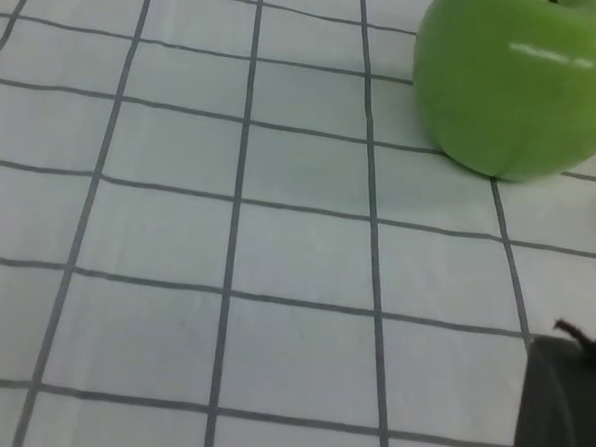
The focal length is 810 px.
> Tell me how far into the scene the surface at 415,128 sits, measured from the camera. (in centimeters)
32.2 cm
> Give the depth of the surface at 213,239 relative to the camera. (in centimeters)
26.2 cm
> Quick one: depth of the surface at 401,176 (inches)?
11.9 in
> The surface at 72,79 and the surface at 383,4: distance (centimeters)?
15.5 cm
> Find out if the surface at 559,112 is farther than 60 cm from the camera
no
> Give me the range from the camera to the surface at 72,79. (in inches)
11.8 in
